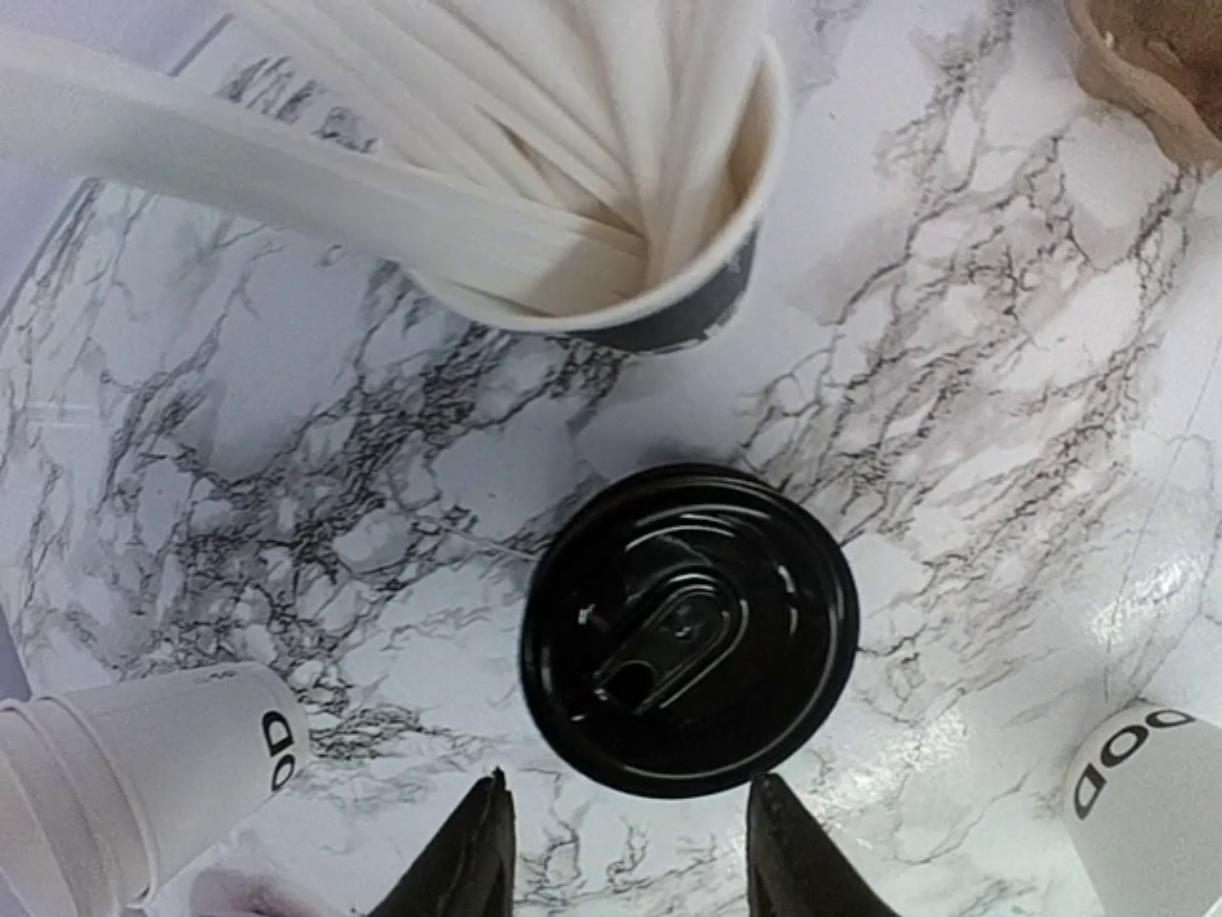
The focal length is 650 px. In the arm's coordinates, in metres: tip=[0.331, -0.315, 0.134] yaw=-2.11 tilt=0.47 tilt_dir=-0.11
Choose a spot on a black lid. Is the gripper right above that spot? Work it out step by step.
Black lid: at (690, 631)
Spot straight below the gripper: (693, 656)
Gap right in the picture: about -0.002 m
Gap up in the picture: about 0.008 m
Picture right, in the arm's axes = (cos(yaw), sin(yaw)) = (cos(-2.11), sin(-2.11)) = (-0.513, -0.858)
Picture up, in the arm's axes = (-sin(yaw), cos(yaw)) = (0.858, -0.513)
Move = gap right * picture right + gap up * picture up = -0.002 * (-0.513, -0.858) + 0.008 * (0.858, -0.513) = (0.008, -0.002) m
Target = tip + move = (0.331, -0.315) + (0.008, -0.002) = (0.339, -0.317) m
Length of the move = sqrt(0.008^2 + (-0.002)^2) = 0.008 m
Lined up (within 0.02 m)? 0.008 < 0.02, so yes
